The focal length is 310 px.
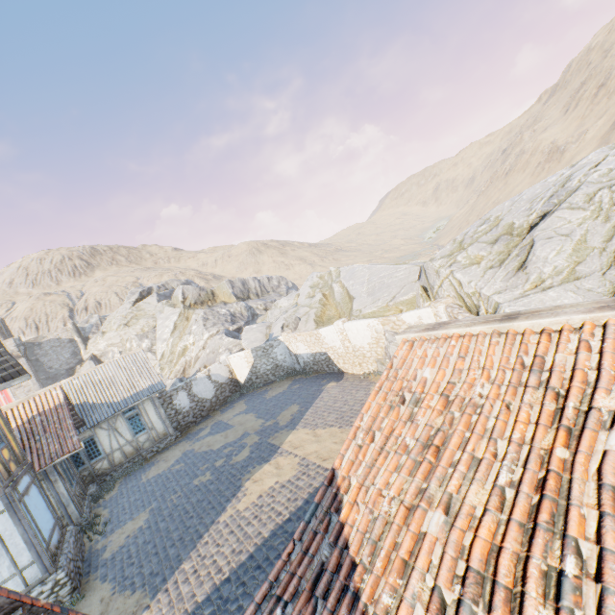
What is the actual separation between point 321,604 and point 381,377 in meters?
2.79

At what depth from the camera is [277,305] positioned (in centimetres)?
3781

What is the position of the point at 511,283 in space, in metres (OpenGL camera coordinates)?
(6.87, 0.79, -10.34)

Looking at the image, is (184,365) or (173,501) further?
(184,365)

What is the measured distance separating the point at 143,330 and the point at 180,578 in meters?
43.6

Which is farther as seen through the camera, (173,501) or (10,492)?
(173,501)

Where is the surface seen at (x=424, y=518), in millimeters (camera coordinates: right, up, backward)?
(1080, -1952, -2846)

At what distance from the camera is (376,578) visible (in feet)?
8.86

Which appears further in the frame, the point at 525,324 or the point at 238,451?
the point at 238,451

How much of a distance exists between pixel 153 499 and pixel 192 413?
8.29 m

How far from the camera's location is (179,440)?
1969cm

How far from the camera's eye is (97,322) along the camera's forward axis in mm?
49844

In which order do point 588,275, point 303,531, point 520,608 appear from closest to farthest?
point 520,608
point 303,531
point 588,275

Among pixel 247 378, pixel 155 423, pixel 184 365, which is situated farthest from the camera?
pixel 184 365

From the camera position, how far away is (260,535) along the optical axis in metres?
8.71

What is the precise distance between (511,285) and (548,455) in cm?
928

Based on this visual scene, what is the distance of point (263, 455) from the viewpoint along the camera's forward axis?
42.9 ft

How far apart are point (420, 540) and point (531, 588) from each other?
2.89 ft

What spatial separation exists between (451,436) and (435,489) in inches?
22.4

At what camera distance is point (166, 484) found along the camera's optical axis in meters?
14.3

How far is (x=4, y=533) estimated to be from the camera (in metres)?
9.00

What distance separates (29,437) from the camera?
45.0 feet

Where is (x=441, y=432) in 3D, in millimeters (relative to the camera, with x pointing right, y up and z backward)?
(1472, -1377, -3377)
